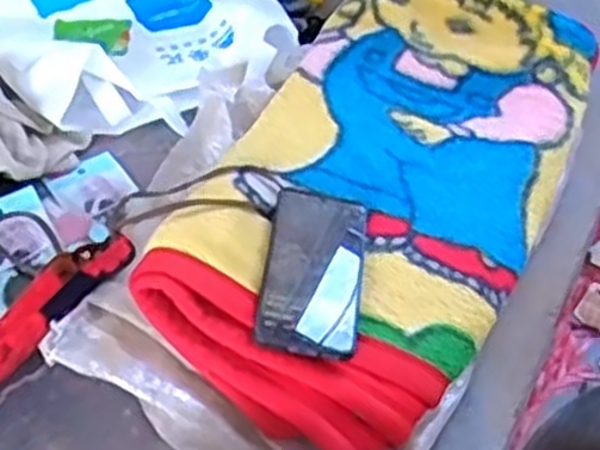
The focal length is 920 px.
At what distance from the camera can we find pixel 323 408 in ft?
2.240

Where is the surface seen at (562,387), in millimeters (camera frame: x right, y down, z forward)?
(296, 183, 1020)

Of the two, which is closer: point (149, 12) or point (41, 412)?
point (41, 412)

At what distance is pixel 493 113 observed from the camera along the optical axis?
2.991 ft

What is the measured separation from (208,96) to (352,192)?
7.20 inches

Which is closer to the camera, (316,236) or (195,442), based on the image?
(195,442)

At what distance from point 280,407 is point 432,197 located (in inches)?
9.88

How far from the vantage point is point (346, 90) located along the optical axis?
0.914 metres

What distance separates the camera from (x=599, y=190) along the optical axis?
0.975 meters

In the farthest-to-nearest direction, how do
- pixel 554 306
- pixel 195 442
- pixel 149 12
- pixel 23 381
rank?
pixel 149 12
pixel 554 306
pixel 23 381
pixel 195 442

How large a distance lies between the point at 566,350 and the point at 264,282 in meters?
0.479

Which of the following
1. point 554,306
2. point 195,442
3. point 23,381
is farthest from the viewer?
point 554,306

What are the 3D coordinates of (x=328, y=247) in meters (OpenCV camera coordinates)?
(0.024, 0.019, 0.757)

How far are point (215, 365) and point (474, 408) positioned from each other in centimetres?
22.4

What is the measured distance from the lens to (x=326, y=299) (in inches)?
28.09

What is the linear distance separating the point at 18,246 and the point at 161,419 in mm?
247

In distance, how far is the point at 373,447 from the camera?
2.262 ft

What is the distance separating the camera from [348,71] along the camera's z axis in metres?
0.926

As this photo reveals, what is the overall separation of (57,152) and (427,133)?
367mm

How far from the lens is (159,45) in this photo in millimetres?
1075

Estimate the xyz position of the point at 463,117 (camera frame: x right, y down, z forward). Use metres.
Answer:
(0.163, -0.107, 0.909)

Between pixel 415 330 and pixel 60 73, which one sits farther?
pixel 60 73

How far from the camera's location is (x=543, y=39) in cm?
95.1
